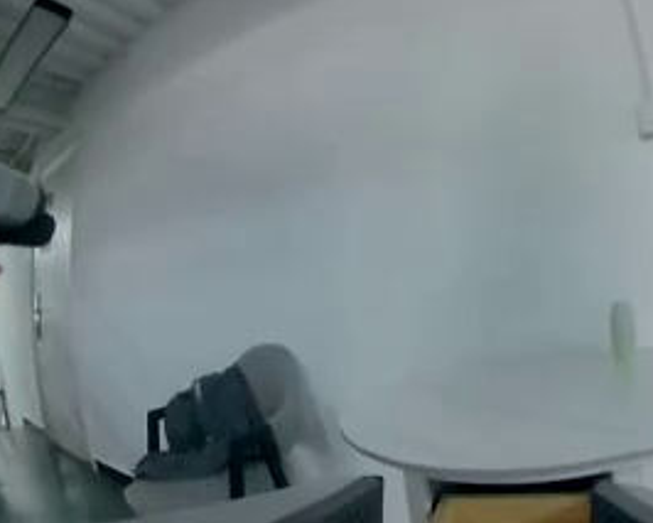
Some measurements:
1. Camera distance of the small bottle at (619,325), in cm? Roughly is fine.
About 58 cm.
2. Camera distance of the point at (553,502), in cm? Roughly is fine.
About 36 cm.
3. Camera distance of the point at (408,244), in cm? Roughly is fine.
About 100 cm.
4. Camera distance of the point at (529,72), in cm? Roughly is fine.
About 84 cm.
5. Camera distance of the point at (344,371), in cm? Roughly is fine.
About 110 cm.
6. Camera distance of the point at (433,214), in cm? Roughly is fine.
About 96 cm.
